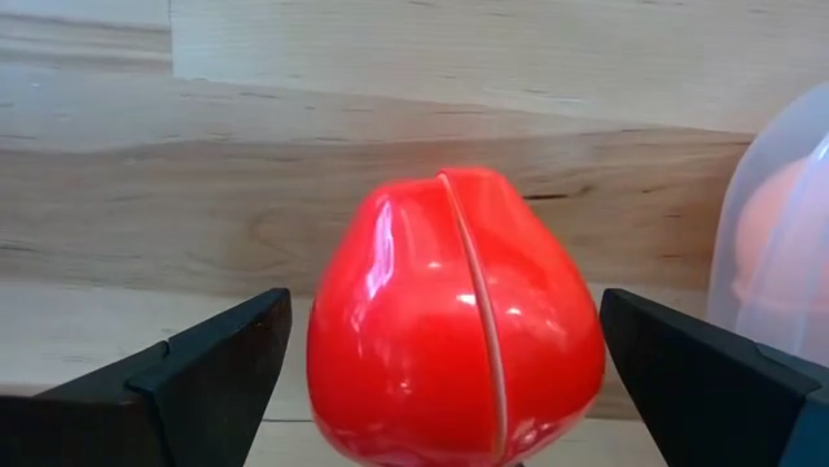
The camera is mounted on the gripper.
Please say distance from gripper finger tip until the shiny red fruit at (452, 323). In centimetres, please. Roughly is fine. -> Roughly 4 centimetres.
